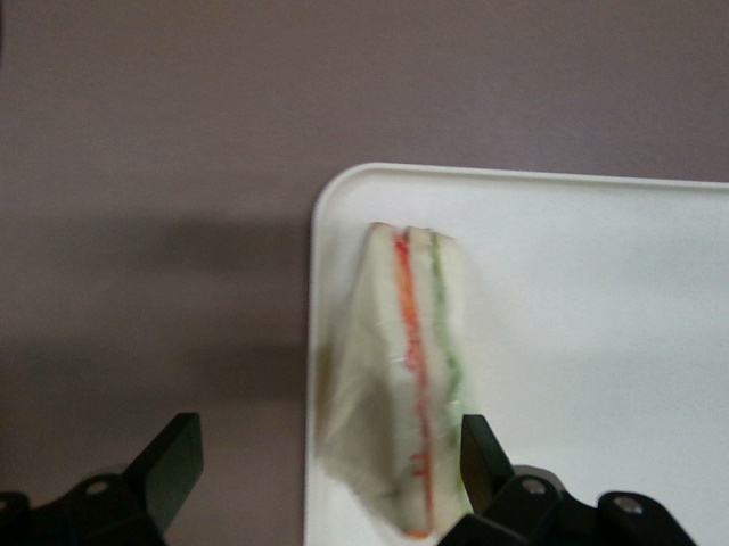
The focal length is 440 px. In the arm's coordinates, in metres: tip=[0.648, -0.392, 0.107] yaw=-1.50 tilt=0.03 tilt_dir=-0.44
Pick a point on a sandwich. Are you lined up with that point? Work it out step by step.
Sandwich: pixel (401, 375)
Where the gripper would land: (340, 368)
Gap right in the image: about 0.027 m
Gap up in the image: about 0.007 m
Image right, in the arm's axes = (cos(yaw), sin(yaw)) = (cos(-1.50), sin(-1.50)) = (0.071, -0.997)
Image up, in the arm's axes = (-sin(yaw), cos(yaw)) = (0.997, 0.071)
Move = gap right * image right + gap up * image up = 0.027 * (0.071, -0.997) + 0.007 * (0.997, 0.071) = (0.009, -0.026) m
Goal = tip + move = (0.648, -0.392) + (0.009, -0.026) = (0.657, -0.418) m
Distance to move = sqrt(0.009^2 + (-0.026)^2) = 0.028 m
Lined up (within 0.02 m)? 0.028 >= 0.02, so no
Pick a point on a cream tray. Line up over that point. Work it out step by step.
Cream tray: pixel (594, 284)
Where the gripper would land: (340, 368)
Gap right in the image: about 0.146 m
Gap up in the image: about 0.034 m
Image right, in the arm's axes = (cos(yaw), sin(yaw)) = (cos(-1.50), sin(-1.50)) = (0.071, -0.997)
Image up, in the arm's axes = (-sin(yaw), cos(yaw)) = (0.997, 0.071)
Move = gap right * image right + gap up * image up = 0.146 * (0.071, -0.997) + 0.034 * (0.997, 0.071) = (0.044, -0.143) m
Goal = tip + move = (0.648, -0.392) + (0.044, -0.143) = (0.692, -0.535) m
Distance to move = sqrt(0.044^2 + (-0.143)^2) = 0.150 m
Lined up before the move (within 0.02 m)? 0.150 >= 0.02, so no
